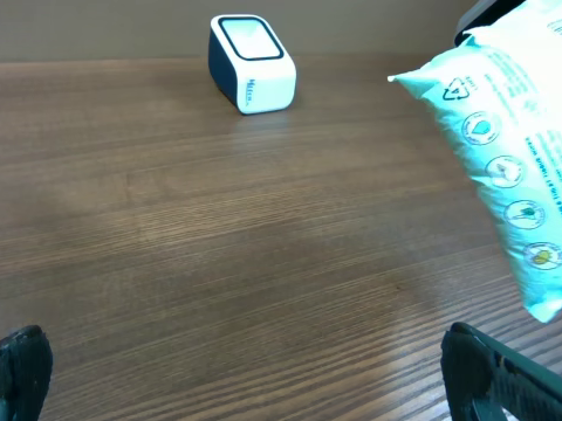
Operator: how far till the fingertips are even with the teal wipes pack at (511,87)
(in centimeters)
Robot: 6.4
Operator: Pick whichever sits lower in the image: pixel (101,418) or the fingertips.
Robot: Pixel (101,418).
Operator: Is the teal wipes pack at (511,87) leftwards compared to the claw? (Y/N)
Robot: N.
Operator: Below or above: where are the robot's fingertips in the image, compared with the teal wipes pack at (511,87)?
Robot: Below.
